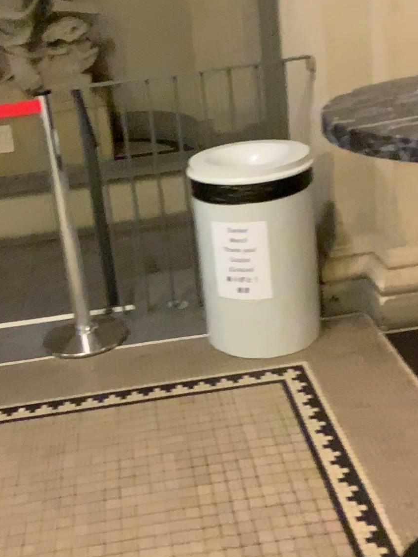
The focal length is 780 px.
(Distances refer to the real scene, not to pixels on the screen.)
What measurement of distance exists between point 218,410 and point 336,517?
0.65 m

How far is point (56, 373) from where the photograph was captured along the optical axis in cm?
296

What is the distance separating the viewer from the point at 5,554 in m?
2.04

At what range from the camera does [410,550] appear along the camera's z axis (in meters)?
1.92

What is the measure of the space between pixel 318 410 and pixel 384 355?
43 centimetres

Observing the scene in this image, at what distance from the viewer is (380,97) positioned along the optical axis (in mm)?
1510

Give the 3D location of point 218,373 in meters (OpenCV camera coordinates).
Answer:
(0.03, 0.34, 2.82)

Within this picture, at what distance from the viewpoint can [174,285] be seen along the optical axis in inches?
139

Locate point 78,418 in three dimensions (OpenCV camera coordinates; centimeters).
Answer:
(-44, 47, 265)

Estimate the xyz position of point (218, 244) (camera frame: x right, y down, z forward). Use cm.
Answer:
(3, -12, 277)

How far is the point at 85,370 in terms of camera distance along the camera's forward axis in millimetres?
2962

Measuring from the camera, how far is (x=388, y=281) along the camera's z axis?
2.99 m

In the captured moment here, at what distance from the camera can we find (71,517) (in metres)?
2.16

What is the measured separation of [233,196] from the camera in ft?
8.80

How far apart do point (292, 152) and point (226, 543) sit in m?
1.35
